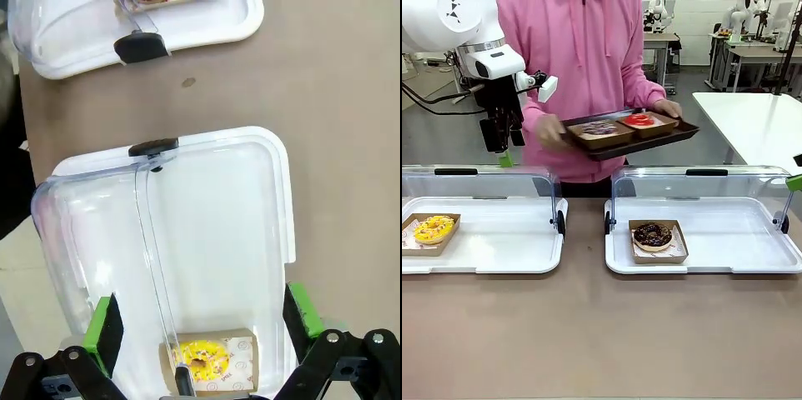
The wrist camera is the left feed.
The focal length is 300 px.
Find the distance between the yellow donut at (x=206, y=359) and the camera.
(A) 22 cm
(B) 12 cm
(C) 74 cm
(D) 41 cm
D
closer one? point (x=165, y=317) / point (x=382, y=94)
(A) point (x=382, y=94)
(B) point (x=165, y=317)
A
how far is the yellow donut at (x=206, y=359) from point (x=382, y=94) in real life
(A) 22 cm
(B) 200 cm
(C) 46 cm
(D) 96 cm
C
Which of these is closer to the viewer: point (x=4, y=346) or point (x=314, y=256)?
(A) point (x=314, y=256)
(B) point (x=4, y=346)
A
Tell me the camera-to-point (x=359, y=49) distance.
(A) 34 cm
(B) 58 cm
A
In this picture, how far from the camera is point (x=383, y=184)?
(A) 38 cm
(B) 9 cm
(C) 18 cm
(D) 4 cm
A
